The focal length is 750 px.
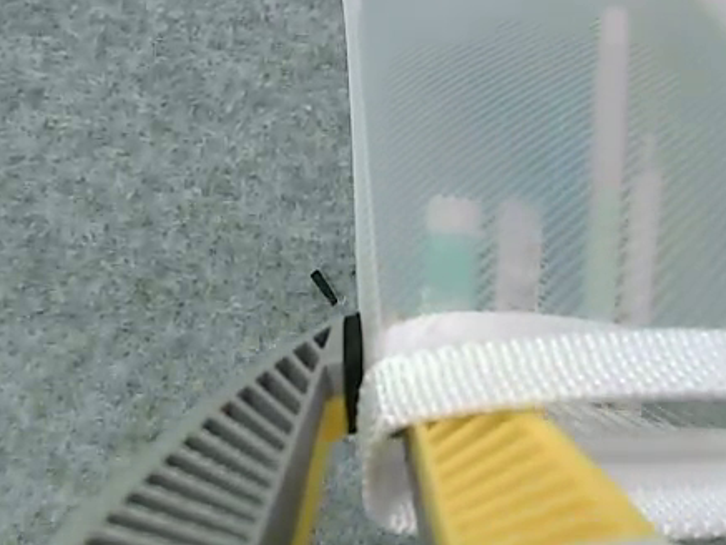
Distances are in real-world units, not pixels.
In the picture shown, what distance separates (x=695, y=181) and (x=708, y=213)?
0.011 metres

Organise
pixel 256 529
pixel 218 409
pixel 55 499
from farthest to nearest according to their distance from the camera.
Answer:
pixel 55 499 > pixel 218 409 > pixel 256 529

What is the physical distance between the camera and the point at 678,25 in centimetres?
24.1

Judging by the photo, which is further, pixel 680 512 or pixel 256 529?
pixel 680 512

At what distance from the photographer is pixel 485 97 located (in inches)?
9.73

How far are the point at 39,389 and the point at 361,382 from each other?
15.1cm

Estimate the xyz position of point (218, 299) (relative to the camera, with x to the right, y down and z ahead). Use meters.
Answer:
(-0.046, 0.009, 0.247)

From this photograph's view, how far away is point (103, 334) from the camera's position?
0.241 m

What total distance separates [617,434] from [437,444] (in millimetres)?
35

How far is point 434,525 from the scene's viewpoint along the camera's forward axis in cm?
9.1

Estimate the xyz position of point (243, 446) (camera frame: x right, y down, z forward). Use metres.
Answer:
(-0.015, 0.022, 0.098)

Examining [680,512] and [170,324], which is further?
[170,324]

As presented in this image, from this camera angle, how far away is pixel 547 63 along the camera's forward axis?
24.9 cm

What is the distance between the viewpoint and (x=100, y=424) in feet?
0.787

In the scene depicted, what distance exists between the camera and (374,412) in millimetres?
113

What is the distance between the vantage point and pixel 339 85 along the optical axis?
0.255 meters

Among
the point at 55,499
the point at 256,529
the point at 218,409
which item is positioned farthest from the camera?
the point at 55,499

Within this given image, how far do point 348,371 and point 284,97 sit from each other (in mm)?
152

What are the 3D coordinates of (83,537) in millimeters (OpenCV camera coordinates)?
(-29, 27, 82)

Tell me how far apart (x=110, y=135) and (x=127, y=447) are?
98 millimetres

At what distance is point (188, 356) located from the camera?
0.803 ft

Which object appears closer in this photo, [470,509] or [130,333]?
[470,509]

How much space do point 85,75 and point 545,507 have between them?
0.209 metres
